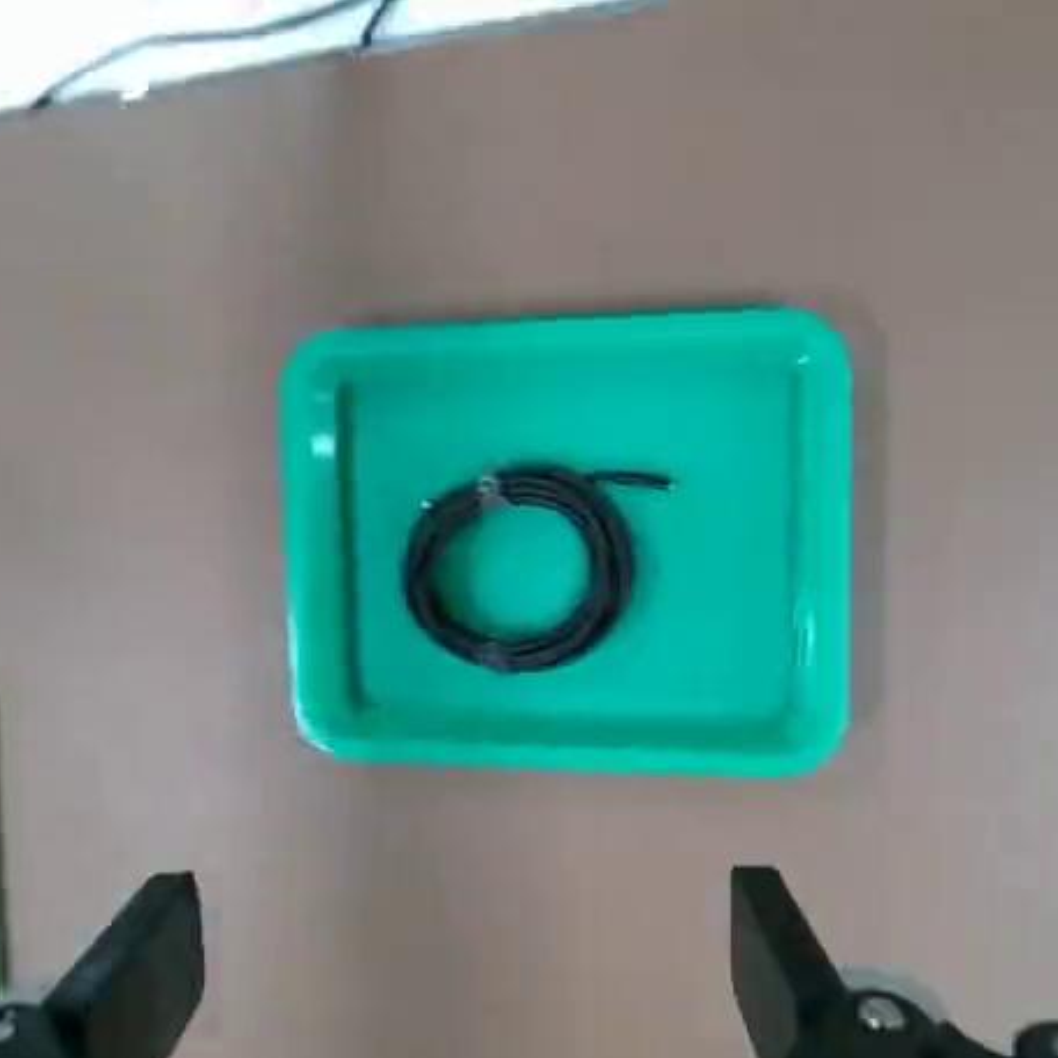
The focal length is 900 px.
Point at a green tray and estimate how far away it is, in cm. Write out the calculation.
Location: (824, 541)
Edge pixels: (284, 542), (852, 542)
Span in pixels = 852 - 284 = 568 px
Physical span ≈ 34.0 cm
Distance from the camera = focal length · physical span / span in pixels = 900 · 34.0 / 568 = 53.9 cm
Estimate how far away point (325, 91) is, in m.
0.56
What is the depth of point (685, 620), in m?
0.55
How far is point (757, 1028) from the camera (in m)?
0.12
